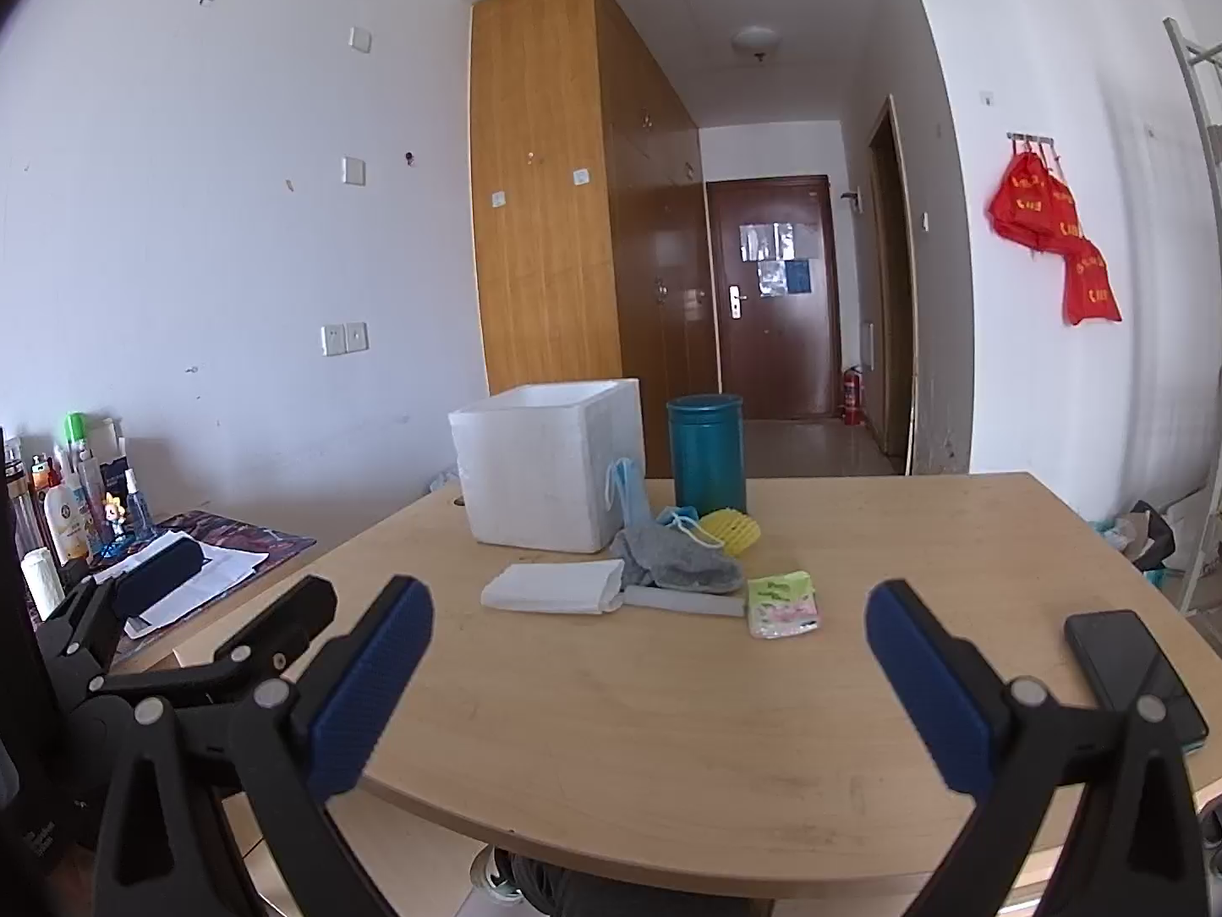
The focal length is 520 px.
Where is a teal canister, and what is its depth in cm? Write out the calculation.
Position in the image: (706, 423)
Opposite edges: (672, 456), (743, 453)
Size in pixels = √((743 - 672)² + (456 - 453)²) = 71 px
Physical size ≈ 7.8 cm
Distance = focal length × physical size / size in pixels = 520 × 7.8 / 71 = 57.1 cm
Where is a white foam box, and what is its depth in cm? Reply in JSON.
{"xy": [537, 449], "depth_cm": 52.2}
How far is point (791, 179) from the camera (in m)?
3.729
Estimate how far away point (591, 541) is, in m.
0.533
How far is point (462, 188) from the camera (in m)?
1.800
